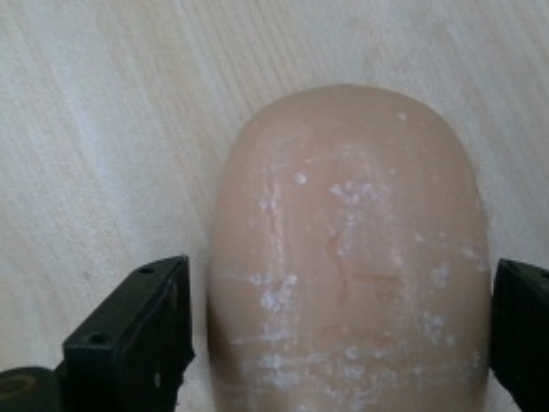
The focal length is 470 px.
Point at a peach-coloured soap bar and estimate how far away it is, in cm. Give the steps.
Position in the image: (349, 295)
Edge pixels: (208, 296), (490, 296)
Size in pixels = 490 - 208 = 282 px
Physical size ≈ 4.8 cm
Depth = focal length × physical size / size in pixels = 470 × 4.8 / 282 = 8.0 cm
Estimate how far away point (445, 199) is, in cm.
8.9
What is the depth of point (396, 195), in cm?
8.7
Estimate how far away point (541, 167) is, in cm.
11.4
